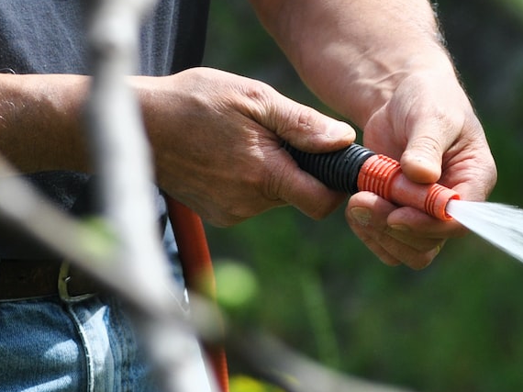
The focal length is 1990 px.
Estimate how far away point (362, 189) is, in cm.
140.8
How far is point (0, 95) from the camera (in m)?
1.309
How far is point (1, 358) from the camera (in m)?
1.386
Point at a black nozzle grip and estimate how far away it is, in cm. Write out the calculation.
Position in the image: (333, 166)
Endpoints: (283, 147), (361, 169)
Span in the image = √((361 - 283)² + (169 - 147)²) = 81 px
Actual span ≈ 5.8 cm
Depth = focal length × actual span / span in the image = 1990 × 5.8 / 81 = 142.5 cm
